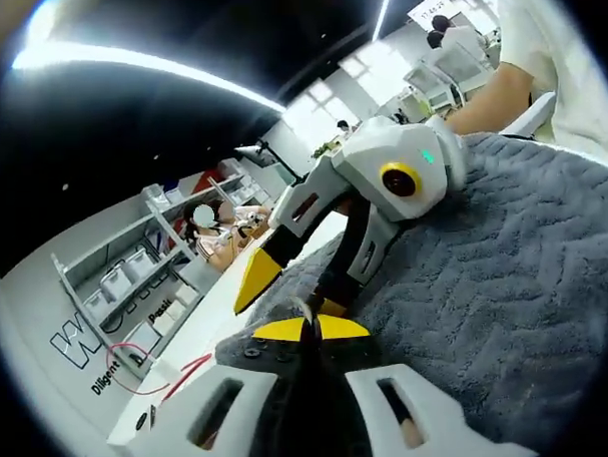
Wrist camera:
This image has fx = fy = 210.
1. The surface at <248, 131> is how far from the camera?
487.1cm
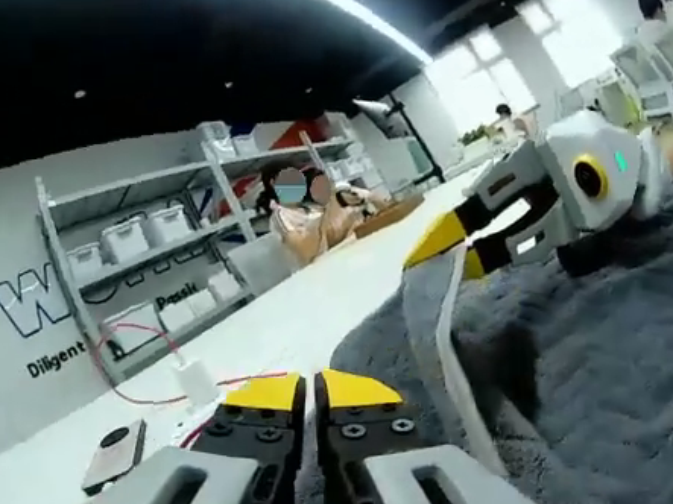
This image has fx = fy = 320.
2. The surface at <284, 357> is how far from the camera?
40.7cm
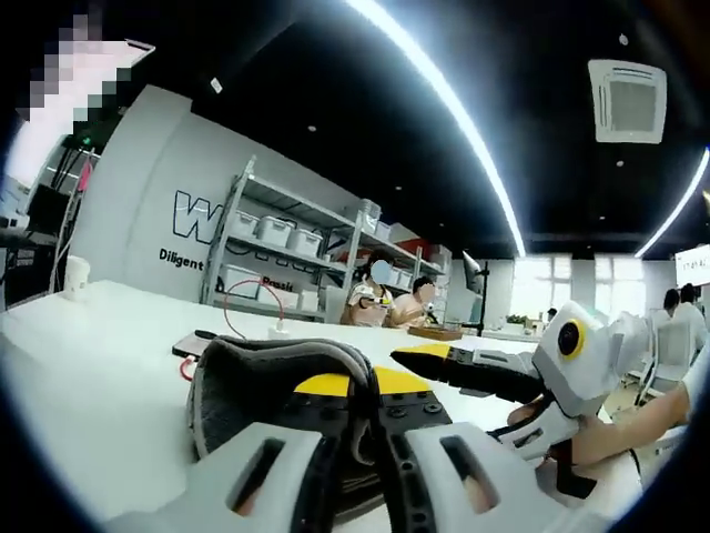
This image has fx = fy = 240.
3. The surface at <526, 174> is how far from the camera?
225.9cm
